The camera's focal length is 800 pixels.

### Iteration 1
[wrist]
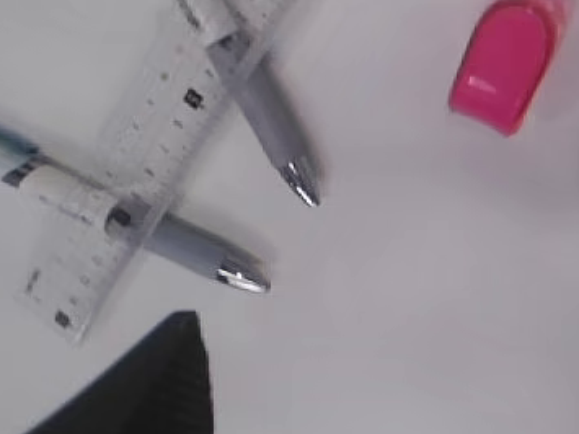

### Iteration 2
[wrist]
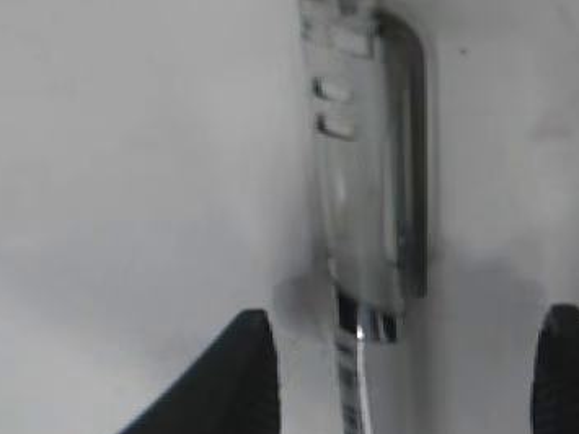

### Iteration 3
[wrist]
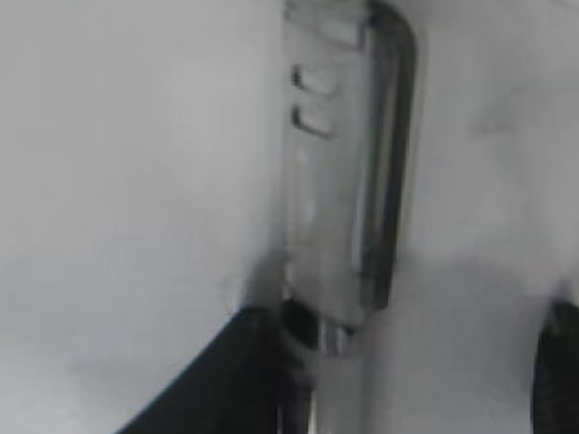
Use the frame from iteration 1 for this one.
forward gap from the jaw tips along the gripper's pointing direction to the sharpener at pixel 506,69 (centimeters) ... 7.4
